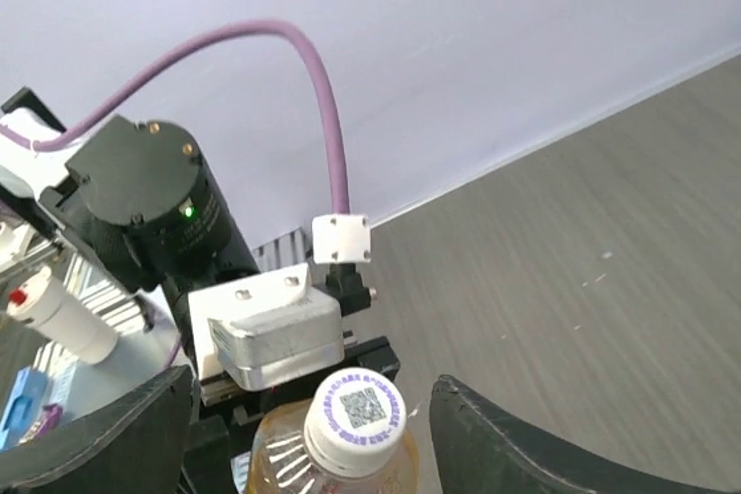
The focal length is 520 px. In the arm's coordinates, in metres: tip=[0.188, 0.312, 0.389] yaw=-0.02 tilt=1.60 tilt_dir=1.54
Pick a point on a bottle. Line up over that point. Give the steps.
Bottle: at (335, 465)
Where the gripper would land: (333, 410)
Offset right in the image ≈ -0.006 m
Offset up in the image ≈ -0.011 m
Image right, in the arm's axes = (cos(yaw), sin(yaw)) = (cos(-0.02), sin(-0.02)) = (1.000, -0.020)
Image up, in the arm's axes = (-sin(yaw), cos(yaw)) = (0.020, 1.000)
Move = offset right · image right + offset up · image up = -0.006 · (1.000, -0.020) + (-0.011) · (0.020, 1.000) = (-0.006, -0.011) m
Target = tip + move = (0.188, 0.312) + (-0.006, -0.011) = (0.182, 0.301) m
Distance to move = √((-0.006)² + (-0.011)²) = 0.013 m
Lined up before moving (within 0.02 m)? 0.013 < 0.02, so yes
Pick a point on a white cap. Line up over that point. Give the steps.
White cap: at (356, 421)
Where the gripper would land: (333, 410)
Offset right in the image ≈ 0.006 m
Offset up in the image ≈ -0.003 m
Image right, in the arm's axes = (cos(yaw), sin(yaw)) = (cos(-0.02), sin(-0.02)) = (1.000, -0.020)
Image up, in the arm's axes = (-sin(yaw), cos(yaw)) = (0.020, 1.000)
Move = offset right · image right + offset up · image up = 0.006 · (1.000, -0.020) + (-0.003) · (0.020, 1.000) = (0.006, -0.003) m
Target = tip + move = (0.188, 0.312) + (0.006, -0.003) = (0.194, 0.309) m
Distance to move = √(0.006² + (-0.003)²) = 0.007 m
Lined up before moving (within 0.02 m)? 0.007 < 0.02, so yes
